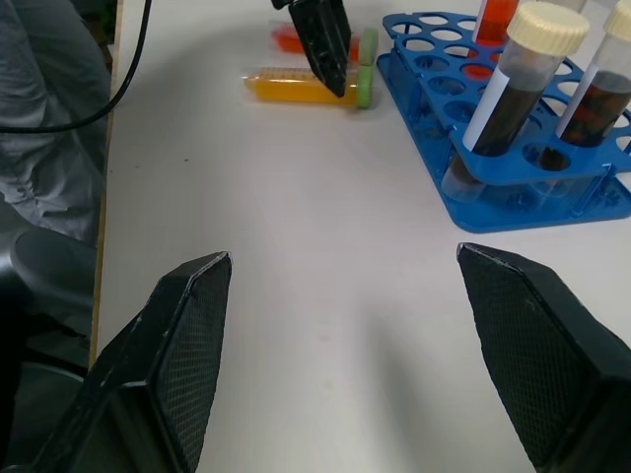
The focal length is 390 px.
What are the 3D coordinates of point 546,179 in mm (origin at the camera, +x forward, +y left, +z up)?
(230, -141, 33)

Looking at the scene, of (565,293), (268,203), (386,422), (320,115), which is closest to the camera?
(565,293)

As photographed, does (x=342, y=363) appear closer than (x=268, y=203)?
Yes

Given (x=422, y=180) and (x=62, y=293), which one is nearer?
(x=422, y=180)

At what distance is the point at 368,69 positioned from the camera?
34.0cm

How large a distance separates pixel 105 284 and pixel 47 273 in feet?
0.60

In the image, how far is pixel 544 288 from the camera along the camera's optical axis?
7.1 centimetres

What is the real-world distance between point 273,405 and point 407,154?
213mm

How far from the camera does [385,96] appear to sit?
0.36 meters

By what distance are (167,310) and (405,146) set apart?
28.1cm

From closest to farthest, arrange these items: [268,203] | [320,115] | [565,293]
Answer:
[565,293]
[268,203]
[320,115]

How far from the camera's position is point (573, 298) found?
6.9cm

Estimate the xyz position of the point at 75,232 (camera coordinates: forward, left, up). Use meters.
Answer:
(0.813, 0.493, 0.007)

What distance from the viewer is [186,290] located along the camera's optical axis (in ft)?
0.23

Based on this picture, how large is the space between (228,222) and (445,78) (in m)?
0.20

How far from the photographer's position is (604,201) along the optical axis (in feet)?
0.87

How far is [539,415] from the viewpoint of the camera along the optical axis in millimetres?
68

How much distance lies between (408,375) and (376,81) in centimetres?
28.9

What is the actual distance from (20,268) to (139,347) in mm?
351

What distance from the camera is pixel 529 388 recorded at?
7.0cm

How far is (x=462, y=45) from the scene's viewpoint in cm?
33.1

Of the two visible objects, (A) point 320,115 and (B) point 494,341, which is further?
(A) point 320,115

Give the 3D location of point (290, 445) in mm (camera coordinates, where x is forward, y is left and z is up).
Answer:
(172, 9, -94)
